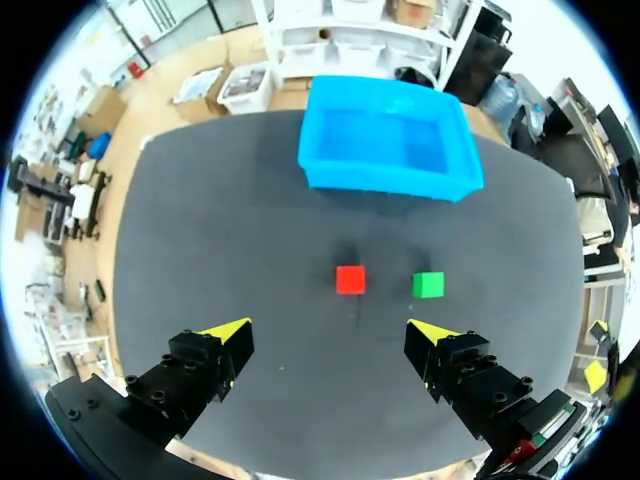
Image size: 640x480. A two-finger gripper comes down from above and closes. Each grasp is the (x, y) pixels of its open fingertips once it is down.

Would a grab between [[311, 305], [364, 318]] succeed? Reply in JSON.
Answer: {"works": false, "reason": "misses"}

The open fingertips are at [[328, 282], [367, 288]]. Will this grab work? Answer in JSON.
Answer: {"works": true}

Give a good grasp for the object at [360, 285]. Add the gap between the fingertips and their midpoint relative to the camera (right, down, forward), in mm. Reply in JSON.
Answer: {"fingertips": [[326, 279], [369, 279]], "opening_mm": 52, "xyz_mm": [24, 42, 252]}

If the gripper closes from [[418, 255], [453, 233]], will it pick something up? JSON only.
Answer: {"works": false, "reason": "misses"}

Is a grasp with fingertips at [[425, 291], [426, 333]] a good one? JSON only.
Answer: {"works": false, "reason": "finger_hits_object"}

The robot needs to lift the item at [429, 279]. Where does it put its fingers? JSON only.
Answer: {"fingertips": [[421, 313], [422, 256]]}

